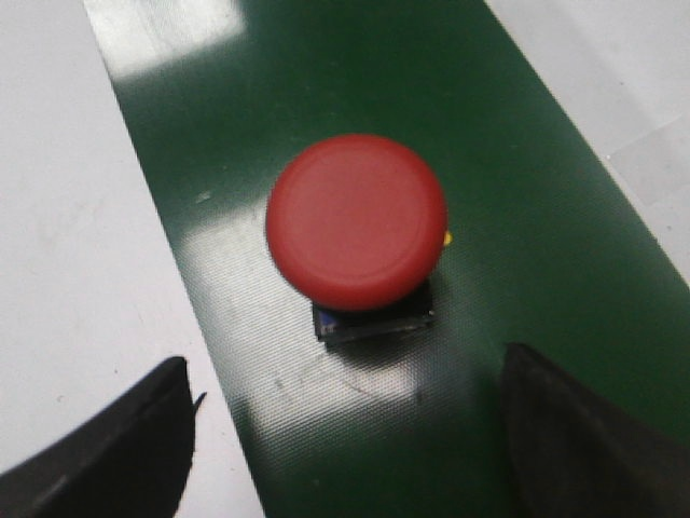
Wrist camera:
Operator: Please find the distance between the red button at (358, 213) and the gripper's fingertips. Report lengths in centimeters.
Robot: approx. 4.7cm
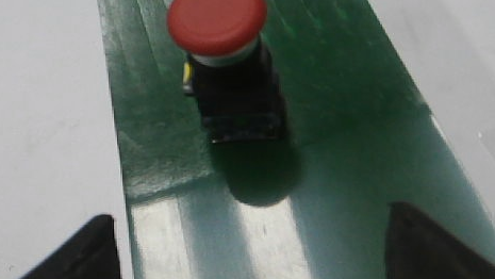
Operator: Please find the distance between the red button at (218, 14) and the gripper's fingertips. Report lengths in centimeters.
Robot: approx. 9.6cm
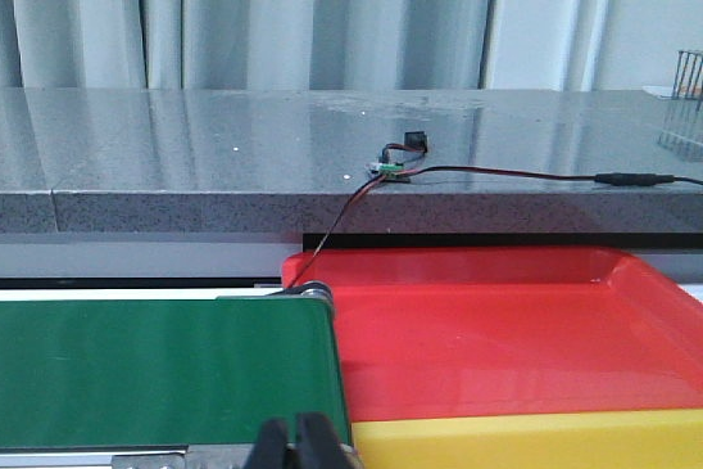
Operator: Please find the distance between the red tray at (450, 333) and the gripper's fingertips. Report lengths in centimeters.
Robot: approx. 42.4cm
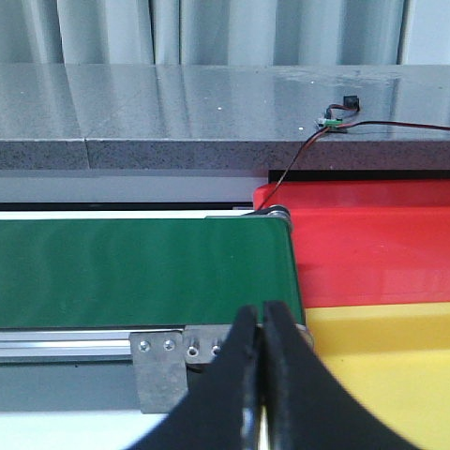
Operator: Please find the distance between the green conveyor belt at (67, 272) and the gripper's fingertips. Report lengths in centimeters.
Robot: approx. 26.8cm
